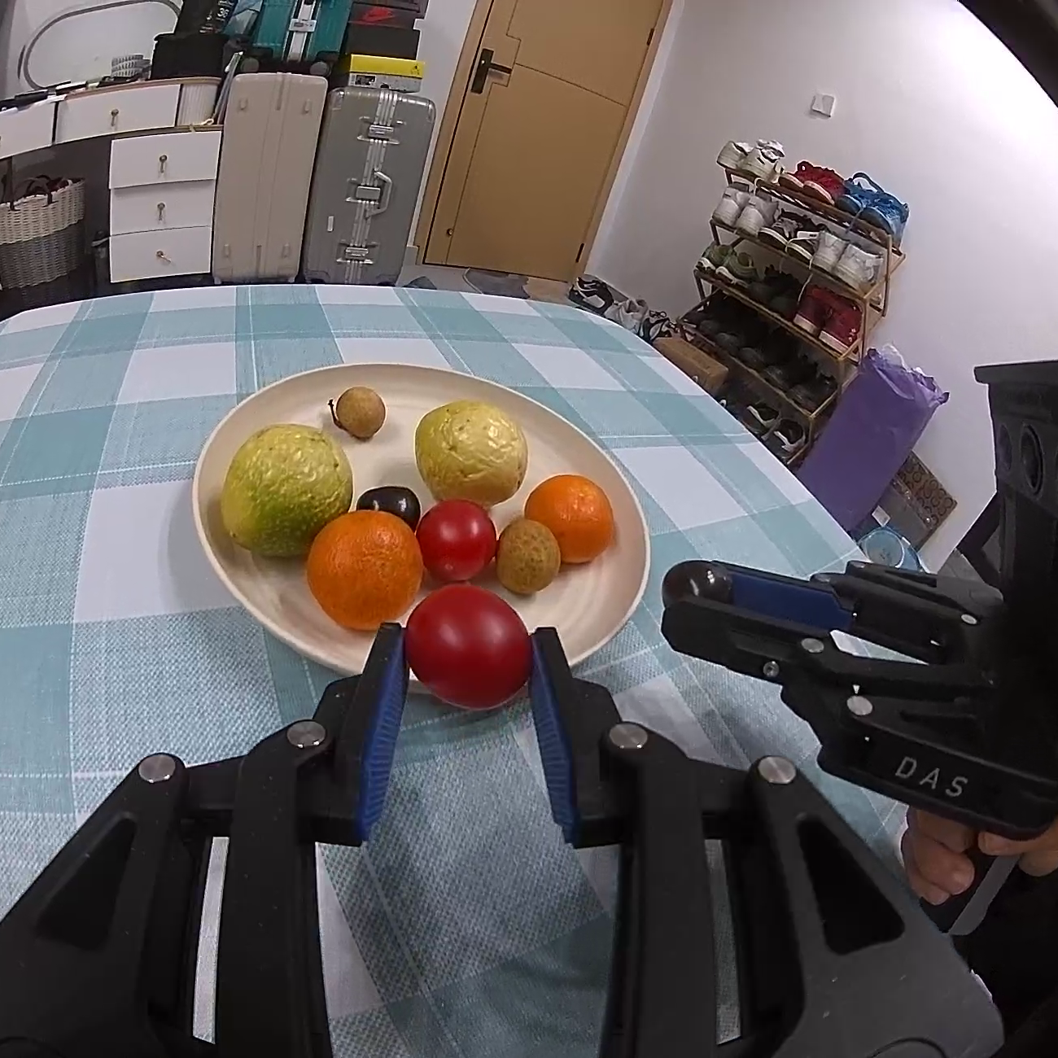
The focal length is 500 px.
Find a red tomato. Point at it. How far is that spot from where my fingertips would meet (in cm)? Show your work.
Where the fingertips would meet: at (466, 639), depth: about 13.1 cm
Red tomato: at (469, 648), depth: about 10.8 cm
Forward = object depth - fingertip depth = 10.8 - 13.1 = -2.3 cm
Right of the fingertips: about 0.1 cm
Down from the fingertips: about -0.4 cm
Straight-line distance = sqrt(forward^2 + right^2 + down^2) = sqrt((-2.3)^2 + 0.1^2 + (-0.4)^2) = 2.3 cm
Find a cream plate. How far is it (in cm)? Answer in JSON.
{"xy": [286, 607], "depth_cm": 16.9}
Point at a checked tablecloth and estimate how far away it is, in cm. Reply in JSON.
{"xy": [75, 652], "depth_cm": 13.3}
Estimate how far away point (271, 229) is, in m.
1.283
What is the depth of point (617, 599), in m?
0.192
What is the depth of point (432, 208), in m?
1.868
